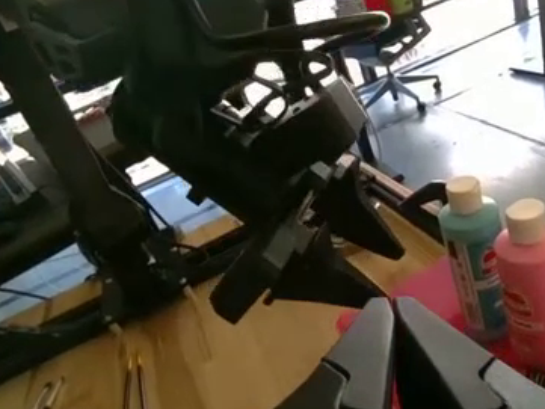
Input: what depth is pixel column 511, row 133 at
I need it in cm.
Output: 252.4 cm from the camera.
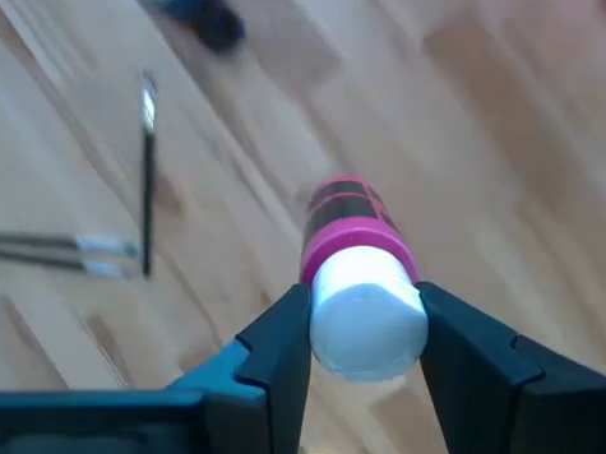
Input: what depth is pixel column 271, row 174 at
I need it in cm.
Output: 28.2 cm from the camera.
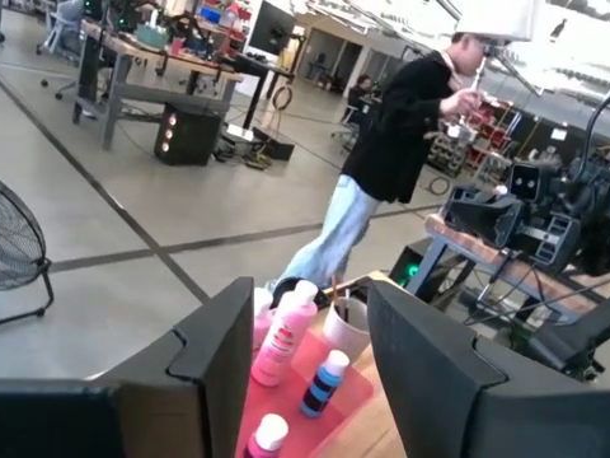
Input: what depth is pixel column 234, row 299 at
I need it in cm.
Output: 9.0 cm from the camera.
